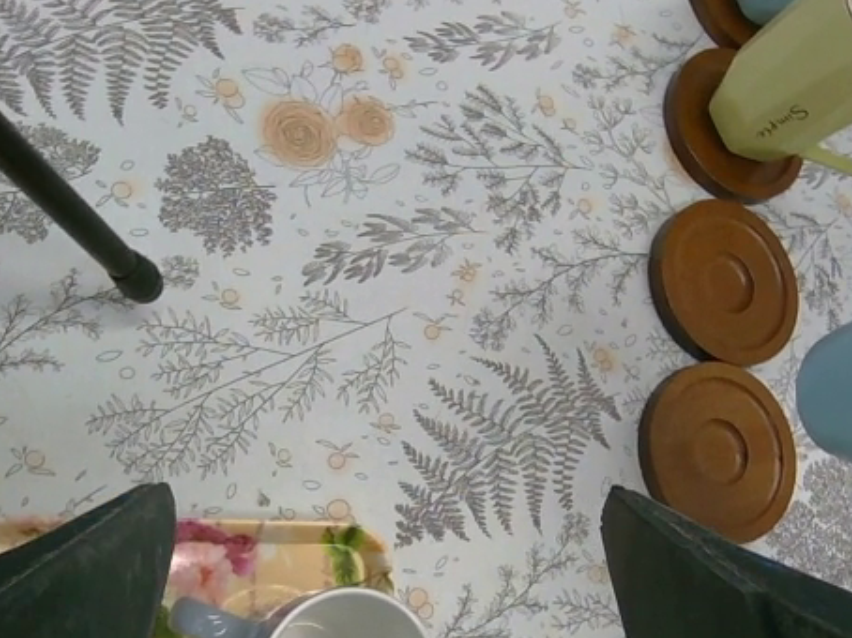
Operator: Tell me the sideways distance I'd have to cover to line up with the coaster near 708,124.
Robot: Estimate: 204 mm right.
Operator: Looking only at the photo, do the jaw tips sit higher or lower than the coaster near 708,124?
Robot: The jaw tips are lower in the photo.
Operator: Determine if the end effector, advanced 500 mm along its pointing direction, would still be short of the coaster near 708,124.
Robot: No
